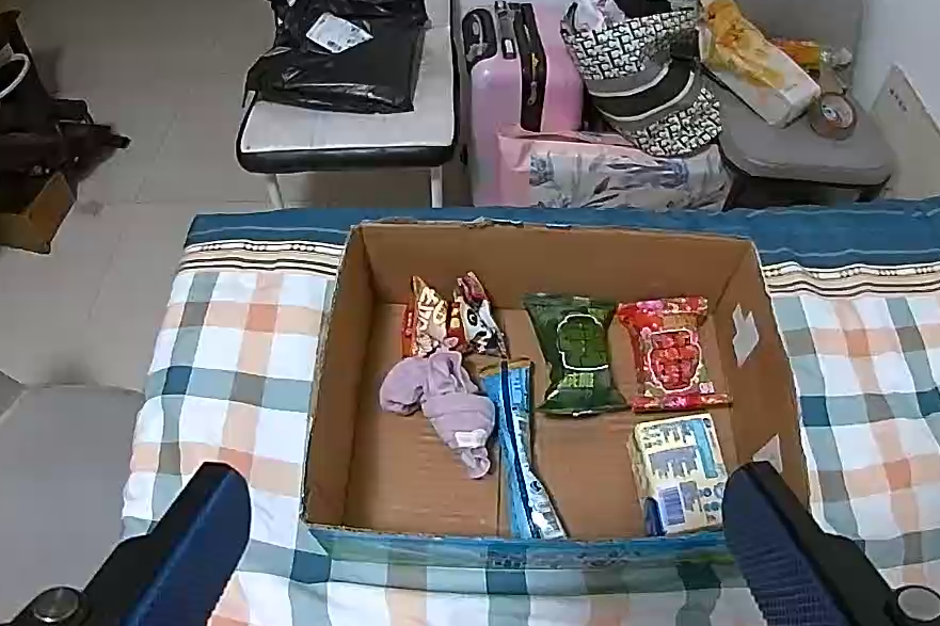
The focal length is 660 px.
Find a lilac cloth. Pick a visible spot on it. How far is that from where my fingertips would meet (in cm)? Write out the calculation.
Where the fingertips would meet: at (481, 454), depth ≈ 13.1 cm
Lilac cloth: at (463, 418), depth ≈ 49.3 cm
Forward = object depth - fingertip depth = 49.3 - 13.1 = 36.2 cm
Right of the fingertips ≈ -1.4 cm
Down from the fingertips ≈ 6.8 cm
Total distance = sqrt(forward^2 + right^2 + down^2) = sqrt(36.2^2 + (-1.4)^2 + 6.8^2) = 36.9 cm
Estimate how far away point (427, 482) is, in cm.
50.3
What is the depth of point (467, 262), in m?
0.56
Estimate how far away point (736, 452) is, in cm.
51.5
